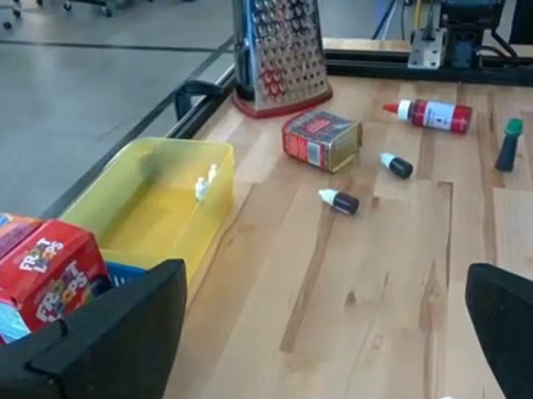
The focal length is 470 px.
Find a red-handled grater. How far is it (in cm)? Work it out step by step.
Position in the image: (283, 86)
Edges: (236, 27), (319, 24)
Size in pixels = sqrt((319 - 236)**2 + (27 - 24)**2) = 83 px
Actual size ~ 10.4 cm
Depth = focal length * actual size / size in pixels = 470 * 10.4 / 83 = 58.9 cm
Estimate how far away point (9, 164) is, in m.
1.947
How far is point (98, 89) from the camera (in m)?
2.332
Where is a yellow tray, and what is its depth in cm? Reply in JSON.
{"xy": [145, 217], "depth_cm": 47.5}
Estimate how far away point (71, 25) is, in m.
3.033
